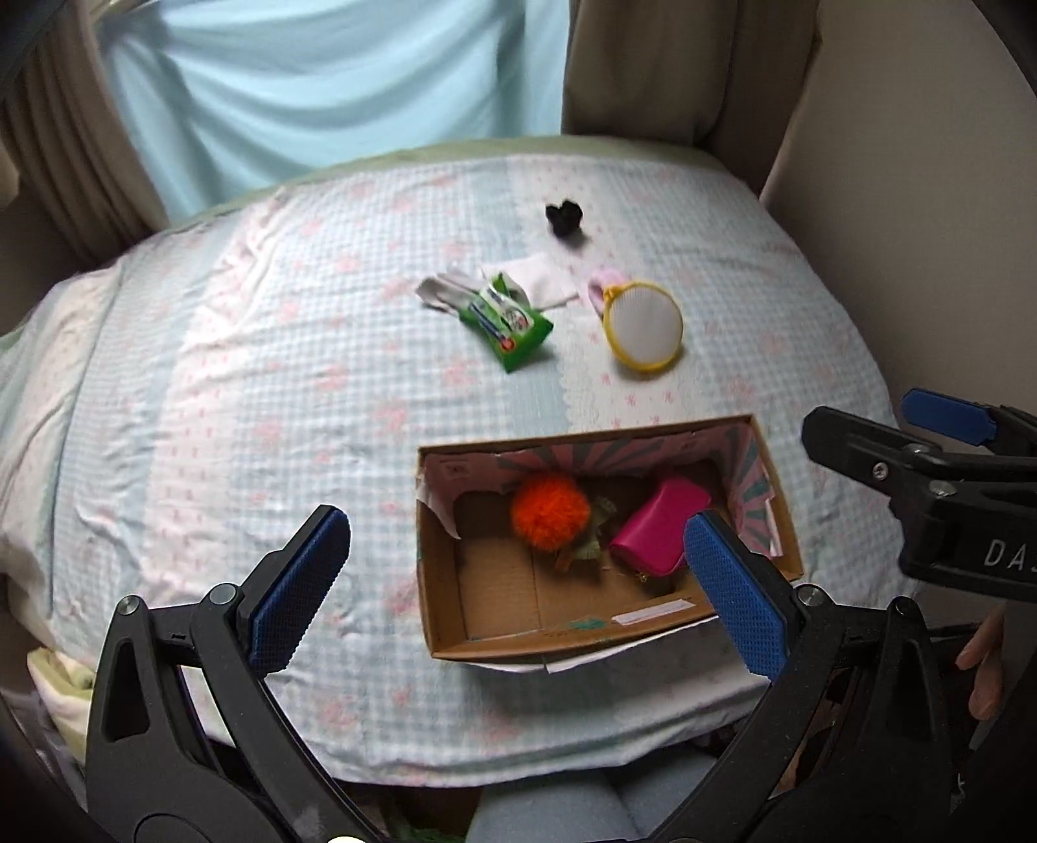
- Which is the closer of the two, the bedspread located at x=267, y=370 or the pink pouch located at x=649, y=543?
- The pink pouch
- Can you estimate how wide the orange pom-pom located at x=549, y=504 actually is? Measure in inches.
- Approximately 2.7 inches
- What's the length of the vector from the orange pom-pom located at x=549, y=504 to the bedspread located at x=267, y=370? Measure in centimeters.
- Approximately 41.3 centimeters
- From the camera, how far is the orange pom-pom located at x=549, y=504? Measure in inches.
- Approximately 13.2 inches
